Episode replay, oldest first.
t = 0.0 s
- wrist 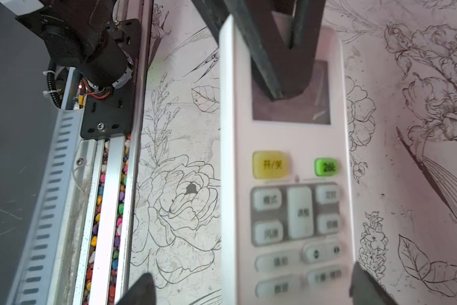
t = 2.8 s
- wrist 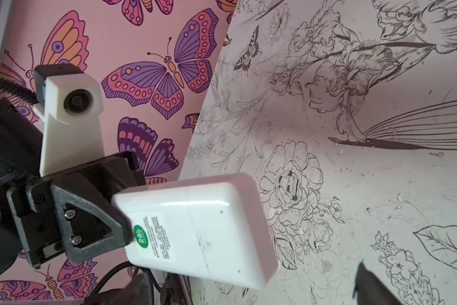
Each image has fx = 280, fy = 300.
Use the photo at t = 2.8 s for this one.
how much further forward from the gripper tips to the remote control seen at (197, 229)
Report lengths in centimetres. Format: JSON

{"estimate_cm": 4.8}

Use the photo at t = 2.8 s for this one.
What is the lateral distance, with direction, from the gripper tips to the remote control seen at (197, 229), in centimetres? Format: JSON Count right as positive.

{"right_cm": -2.7}

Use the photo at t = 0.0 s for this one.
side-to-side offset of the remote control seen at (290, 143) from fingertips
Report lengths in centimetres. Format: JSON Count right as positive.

{"right_cm": 1.6}

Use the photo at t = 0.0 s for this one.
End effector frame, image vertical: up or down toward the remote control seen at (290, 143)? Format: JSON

{"estimate": "up"}

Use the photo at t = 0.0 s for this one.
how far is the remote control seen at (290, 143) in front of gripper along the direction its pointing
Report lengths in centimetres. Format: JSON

{"estimate_cm": 3.0}

